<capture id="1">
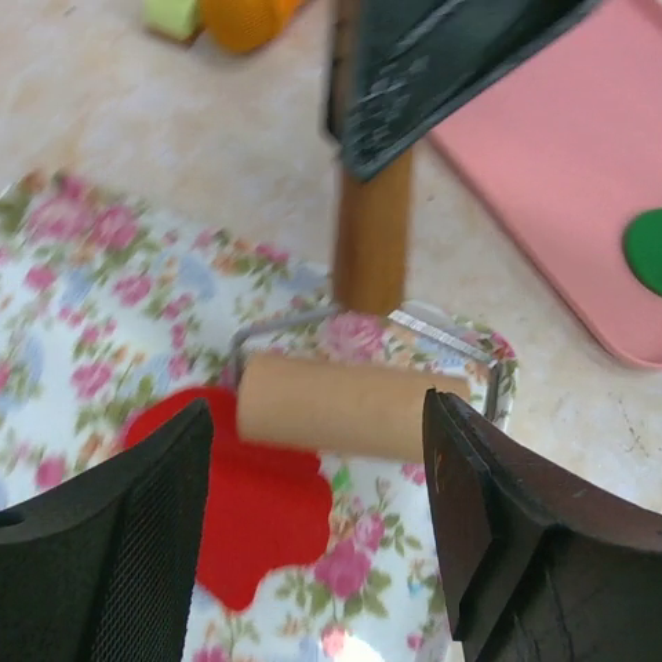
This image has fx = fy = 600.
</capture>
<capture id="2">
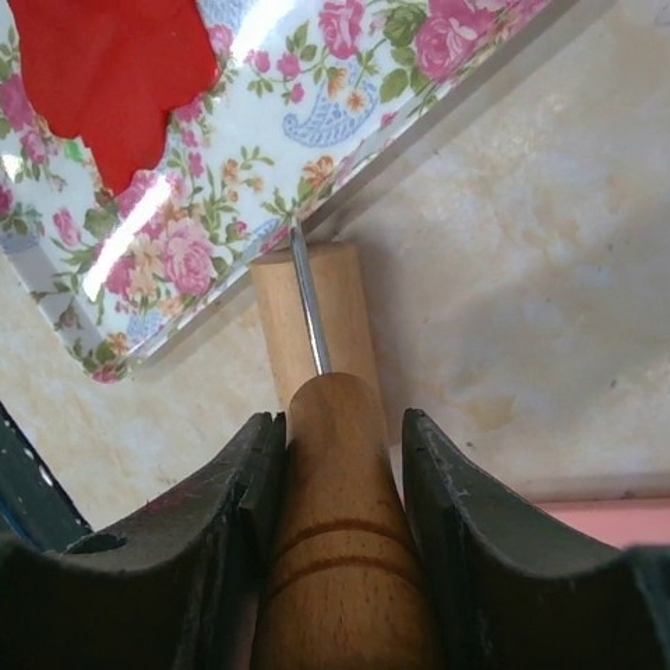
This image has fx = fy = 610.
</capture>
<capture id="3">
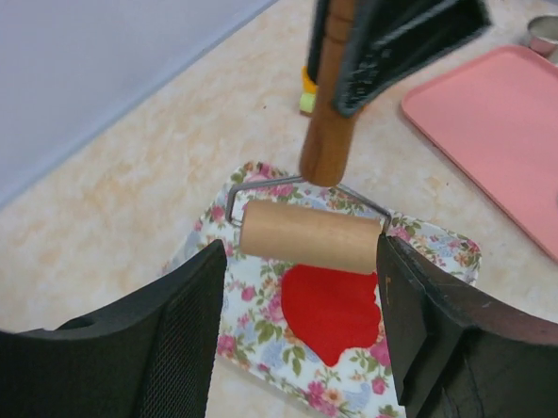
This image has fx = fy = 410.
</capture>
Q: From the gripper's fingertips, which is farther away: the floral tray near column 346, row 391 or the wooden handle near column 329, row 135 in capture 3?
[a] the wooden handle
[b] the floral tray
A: b
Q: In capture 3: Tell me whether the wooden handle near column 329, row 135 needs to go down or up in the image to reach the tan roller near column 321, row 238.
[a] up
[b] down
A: b
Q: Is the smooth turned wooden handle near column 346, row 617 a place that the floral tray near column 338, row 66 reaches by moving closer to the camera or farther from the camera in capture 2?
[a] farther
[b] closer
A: b
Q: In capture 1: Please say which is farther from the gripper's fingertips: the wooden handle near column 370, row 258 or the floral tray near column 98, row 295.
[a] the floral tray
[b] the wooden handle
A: a
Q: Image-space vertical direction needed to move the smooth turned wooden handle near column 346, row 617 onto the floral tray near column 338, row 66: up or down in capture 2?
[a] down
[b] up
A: b
